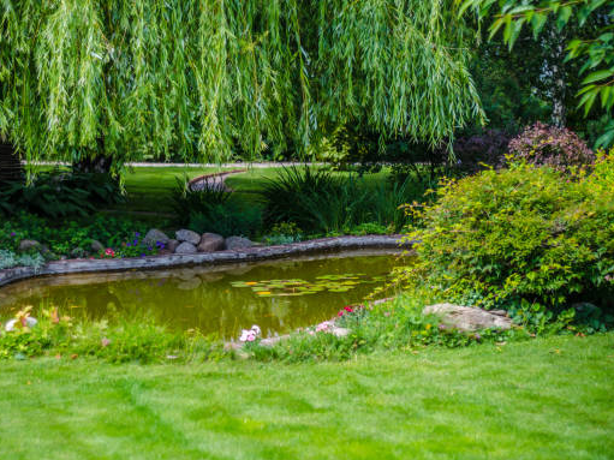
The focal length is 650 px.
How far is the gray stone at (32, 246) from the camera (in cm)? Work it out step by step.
Endpoints: (18, 246), (42, 246)
True size ≈ 35.7 cm
Size in the image = 42 - 18 = 24 px
Depth = focal length · true size / size in the image = 650 · 35.7 / 24 = 966.9 cm
